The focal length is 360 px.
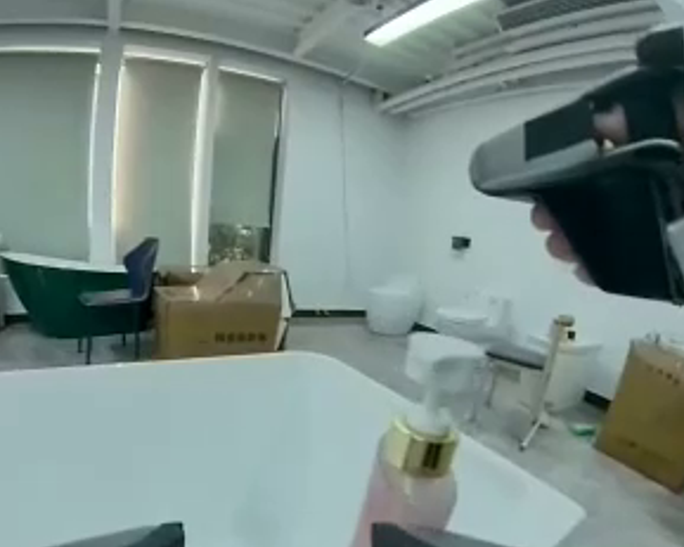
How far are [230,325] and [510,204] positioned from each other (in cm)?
276.8

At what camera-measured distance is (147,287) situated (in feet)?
7.24

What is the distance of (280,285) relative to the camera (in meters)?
2.40

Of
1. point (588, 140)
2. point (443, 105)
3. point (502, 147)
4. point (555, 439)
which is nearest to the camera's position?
point (588, 140)

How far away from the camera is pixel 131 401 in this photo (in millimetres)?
676

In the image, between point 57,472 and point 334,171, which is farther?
point 334,171

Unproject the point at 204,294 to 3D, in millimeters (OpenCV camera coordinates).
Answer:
(-915, 123, 2293)

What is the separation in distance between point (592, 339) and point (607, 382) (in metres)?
0.35

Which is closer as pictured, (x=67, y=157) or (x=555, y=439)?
(x=555, y=439)

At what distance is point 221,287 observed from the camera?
2.24m

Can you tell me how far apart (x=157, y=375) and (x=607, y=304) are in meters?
3.12

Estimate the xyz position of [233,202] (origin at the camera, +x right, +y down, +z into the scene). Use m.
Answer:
(-1.152, -0.794, 3.797)

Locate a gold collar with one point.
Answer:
(417,443)

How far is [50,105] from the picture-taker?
2.65 m

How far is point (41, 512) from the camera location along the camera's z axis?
0.53 m

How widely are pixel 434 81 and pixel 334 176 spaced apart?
1462mm

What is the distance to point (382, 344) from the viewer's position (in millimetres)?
3437

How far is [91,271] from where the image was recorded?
233.8cm
